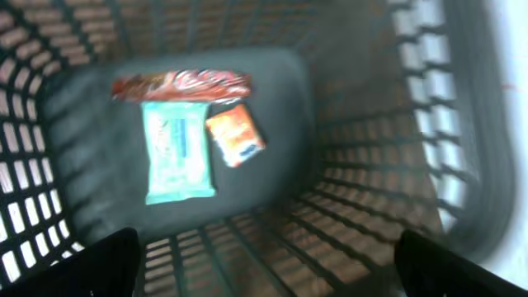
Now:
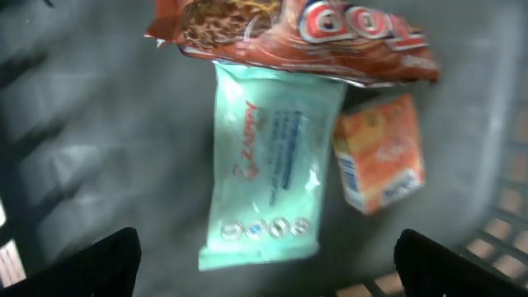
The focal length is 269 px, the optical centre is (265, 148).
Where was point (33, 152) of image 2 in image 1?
[62, 154]
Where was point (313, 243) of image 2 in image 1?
[209, 188]
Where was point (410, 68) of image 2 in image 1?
[232, 92]
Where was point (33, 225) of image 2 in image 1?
[62, 189]
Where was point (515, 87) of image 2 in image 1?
[311, 94]
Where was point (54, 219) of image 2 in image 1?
[72, 186]
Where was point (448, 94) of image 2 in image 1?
[273, 102]
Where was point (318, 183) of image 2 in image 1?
[202, 153]
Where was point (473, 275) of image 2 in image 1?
on the gripper
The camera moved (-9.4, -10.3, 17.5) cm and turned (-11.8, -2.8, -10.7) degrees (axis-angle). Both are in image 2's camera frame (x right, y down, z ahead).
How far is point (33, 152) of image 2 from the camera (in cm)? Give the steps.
Same point in image 1: (62, 154)
Lens distortion: small
Without the rotation = (62, 154) rotated by (11.8, 2.8, 10.7) degrees = (84, 62)
Shift in y = 62 − 152 = -90 px
Pixels from centre = 62 − 148 = -86 px
Depth = (focal length × move down − pixels from centre × move ahead) / shift = (269 × (-10.3) − (-86) × 17.5) / (-90) = (-2770.7 − (-1505)) / (-90) = -1265.7 / (-90) = 14.1 cm
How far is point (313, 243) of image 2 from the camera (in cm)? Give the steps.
Same point in image 1: (209, 188)
Lens distortion: small
Without the rotation = (209, 188) rotated by (11.8, 2.8, 10.7) degrees = (222, 123)
Shift in y = 123 − 243 = -120 px
Pixels from centre = 123 − 148 = -25 px
Depth = (focal length × move down − pixels from centre × move ahead) / shift = (269 × (-10.3) − (-25) × 17.5) / (-120) = (-2770.7 − (-437.5)) / (-120) = -2333.2 / (-120) = 19.4 cm
